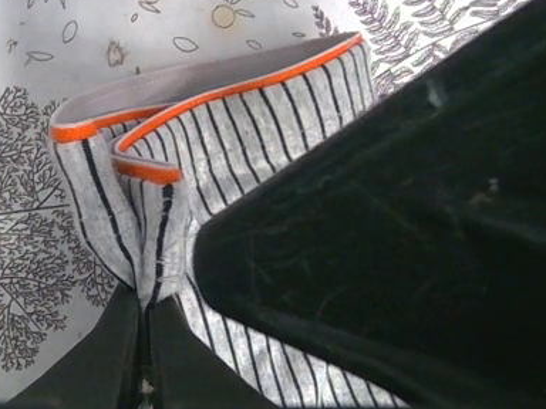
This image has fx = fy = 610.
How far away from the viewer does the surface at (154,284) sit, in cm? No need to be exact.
13 cm.

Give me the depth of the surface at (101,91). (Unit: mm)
184 mm.

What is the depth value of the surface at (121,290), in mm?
134 mm.

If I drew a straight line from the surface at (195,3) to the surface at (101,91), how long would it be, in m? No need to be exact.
0.05 m.

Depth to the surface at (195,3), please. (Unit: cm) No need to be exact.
20 cm.

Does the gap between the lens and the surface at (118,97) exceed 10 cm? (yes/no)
Yes.

